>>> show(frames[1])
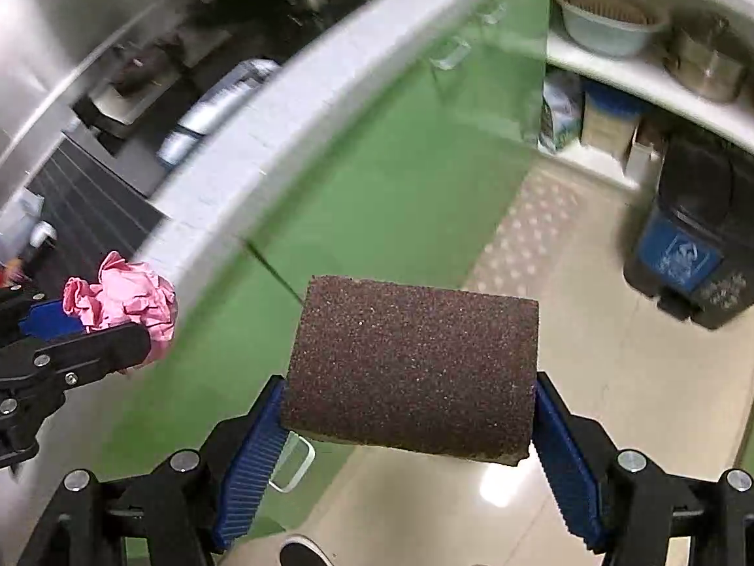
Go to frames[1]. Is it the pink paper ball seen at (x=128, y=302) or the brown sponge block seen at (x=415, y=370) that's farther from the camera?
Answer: pink paper ball
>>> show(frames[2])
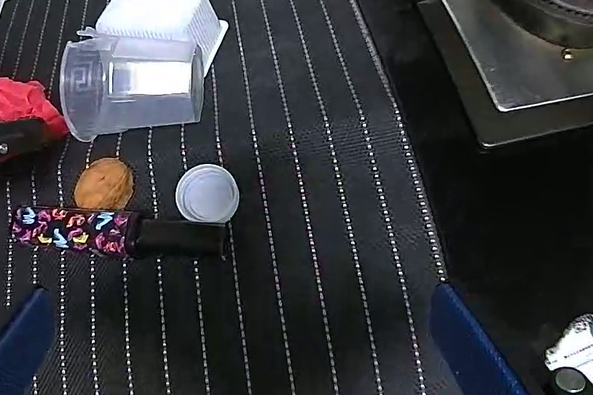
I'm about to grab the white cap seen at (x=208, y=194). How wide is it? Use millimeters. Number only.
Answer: 34
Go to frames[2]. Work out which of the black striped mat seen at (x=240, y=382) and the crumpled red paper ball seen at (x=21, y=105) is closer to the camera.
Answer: black striped mat
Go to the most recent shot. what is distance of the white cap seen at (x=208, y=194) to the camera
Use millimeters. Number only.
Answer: 229
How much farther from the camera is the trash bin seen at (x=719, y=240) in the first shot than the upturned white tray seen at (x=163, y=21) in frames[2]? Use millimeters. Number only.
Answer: 369
